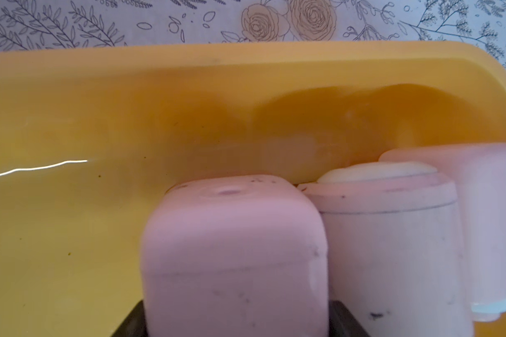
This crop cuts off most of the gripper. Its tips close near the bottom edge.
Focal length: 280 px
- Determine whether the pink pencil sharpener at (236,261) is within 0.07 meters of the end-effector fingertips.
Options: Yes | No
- Yes
